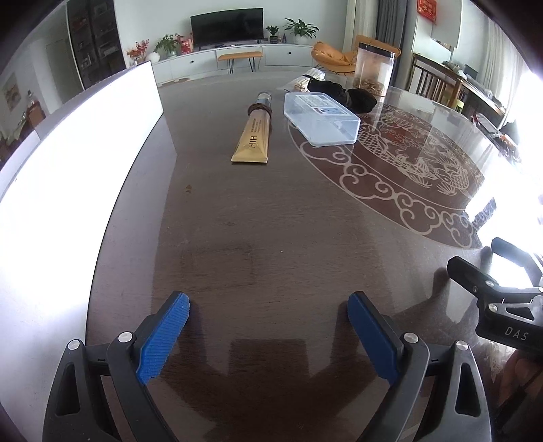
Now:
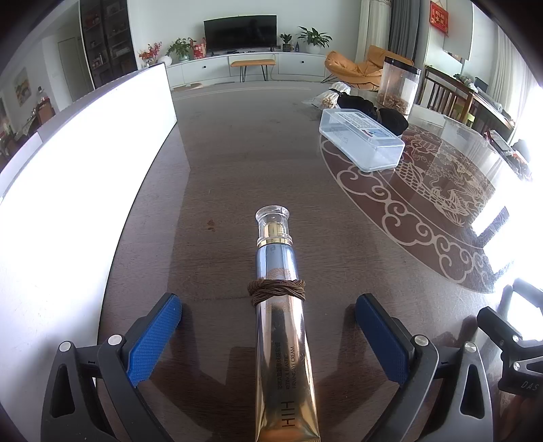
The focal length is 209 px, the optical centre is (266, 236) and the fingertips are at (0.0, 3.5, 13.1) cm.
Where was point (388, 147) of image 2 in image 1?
[340, 121]
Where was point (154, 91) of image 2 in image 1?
[140, 89]
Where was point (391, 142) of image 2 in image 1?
[344, 117]
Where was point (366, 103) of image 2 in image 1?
[335, 86]
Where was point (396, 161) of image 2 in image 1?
[352, 134]
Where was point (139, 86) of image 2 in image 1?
[126, 85]
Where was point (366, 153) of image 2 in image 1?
[315, 128]
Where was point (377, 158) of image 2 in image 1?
[329, 132]
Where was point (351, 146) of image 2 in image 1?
[304, 123]
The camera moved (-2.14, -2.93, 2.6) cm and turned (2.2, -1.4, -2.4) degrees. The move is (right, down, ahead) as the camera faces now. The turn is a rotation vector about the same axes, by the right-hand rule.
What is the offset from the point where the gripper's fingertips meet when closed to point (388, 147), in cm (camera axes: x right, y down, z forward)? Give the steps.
In image 1: (340, 121)
Lens distortion: too large to triangulate
Depth: about 16.4 cm
Right of the camera: about 11.8 cm
Down from the camera: about -8.6 cm
From the fingertips = (right, down, depth) - fingertips = (11.8, -8.6, 16.4) - (0.0, 3.5, 13.1) = (11.8, -12.1, 3.3) cm
Between the fingers? no
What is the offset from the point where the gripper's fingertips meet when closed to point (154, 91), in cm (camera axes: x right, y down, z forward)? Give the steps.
In image 1: (140, 89)
Lens distortion: too large to triangulate
Depth: about 18.1 cm
Right of the camera: about -13.5 cm
Down from the camera: about -17.4 cm
From the fingertips = (right, down, depth) - fingertips = (-13.5, -17.4, 18.1) - (0.0, 3.5, 13.1) = (-13.5, -20.9, 5.0) cm
Between the fingers? no
